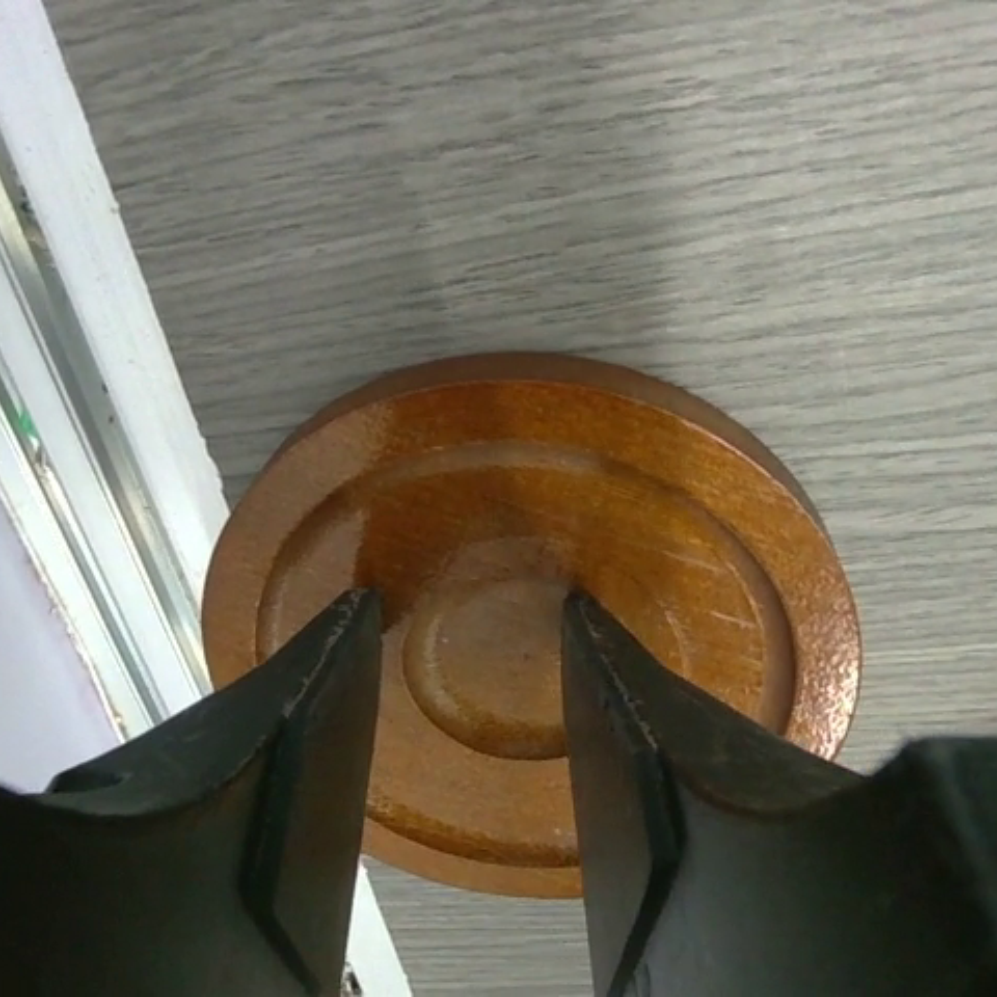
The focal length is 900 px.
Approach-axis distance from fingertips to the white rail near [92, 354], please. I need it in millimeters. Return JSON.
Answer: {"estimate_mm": 33}
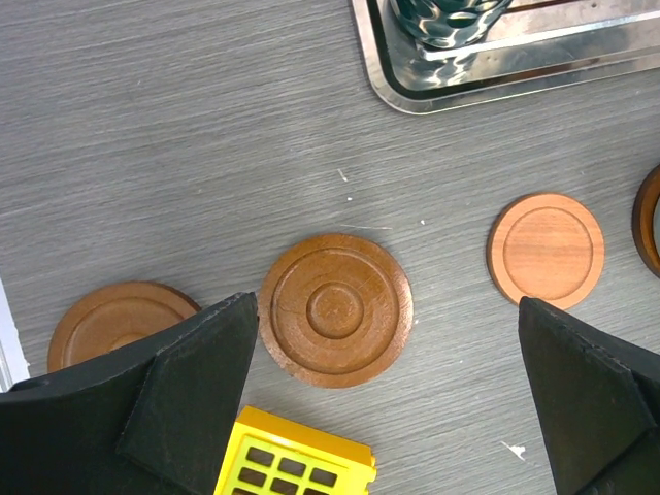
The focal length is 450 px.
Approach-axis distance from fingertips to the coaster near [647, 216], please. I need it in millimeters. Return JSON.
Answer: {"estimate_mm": 151}
